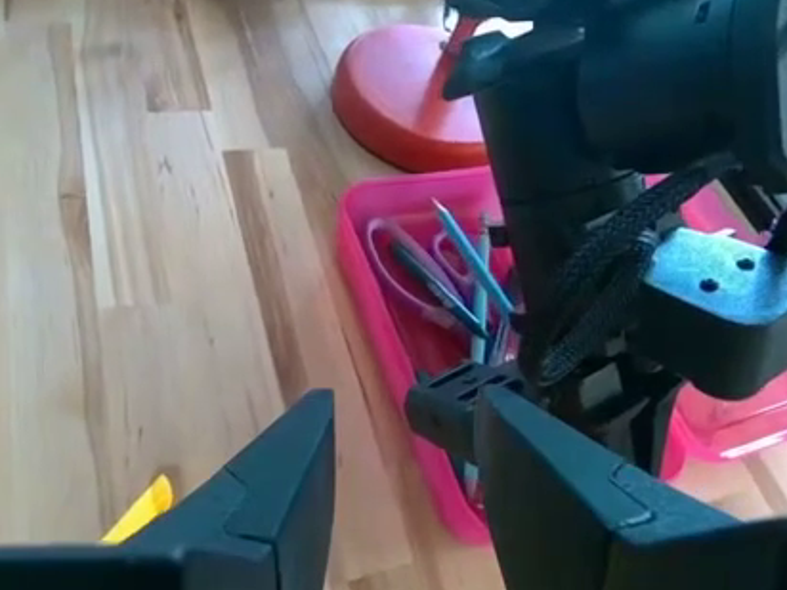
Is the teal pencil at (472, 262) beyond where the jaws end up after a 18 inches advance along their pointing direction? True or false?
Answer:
false
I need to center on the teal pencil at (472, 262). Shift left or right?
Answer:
Horizontally, the teal pencil at (472, 262) is offset from the gripper to the right.
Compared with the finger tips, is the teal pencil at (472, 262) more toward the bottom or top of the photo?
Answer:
The teal pencil at (472, 262) is nearer the top of the photo than the finger tips.
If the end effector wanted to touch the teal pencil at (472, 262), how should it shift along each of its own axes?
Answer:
The TCP reaches the teal pencil at (472, 262) after a tool-frame translation of 2.6 inches to the right, 2.0 inches down and 10.2 inches forward.
